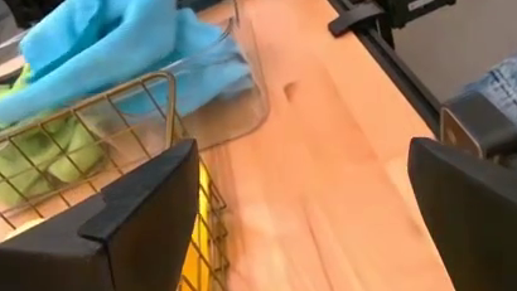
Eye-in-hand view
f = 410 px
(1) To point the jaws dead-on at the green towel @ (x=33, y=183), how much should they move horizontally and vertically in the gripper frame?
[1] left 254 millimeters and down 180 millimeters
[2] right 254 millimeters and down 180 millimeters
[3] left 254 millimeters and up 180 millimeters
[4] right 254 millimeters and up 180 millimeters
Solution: 1
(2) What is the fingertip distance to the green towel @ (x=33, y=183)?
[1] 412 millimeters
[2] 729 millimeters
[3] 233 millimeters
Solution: 1
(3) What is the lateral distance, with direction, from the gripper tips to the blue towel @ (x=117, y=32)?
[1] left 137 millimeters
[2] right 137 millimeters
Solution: 1
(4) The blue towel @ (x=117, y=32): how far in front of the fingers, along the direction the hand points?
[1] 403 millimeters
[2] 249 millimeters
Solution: 2
